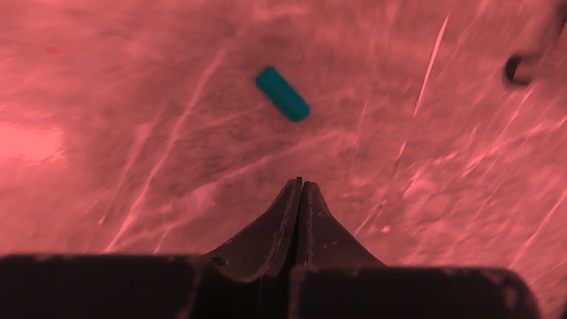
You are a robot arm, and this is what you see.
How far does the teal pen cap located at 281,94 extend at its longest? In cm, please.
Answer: Best guess, 3.1 cm.
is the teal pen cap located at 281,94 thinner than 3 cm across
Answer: yes
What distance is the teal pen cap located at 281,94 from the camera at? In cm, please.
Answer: I'd estimate 19.4 cm.
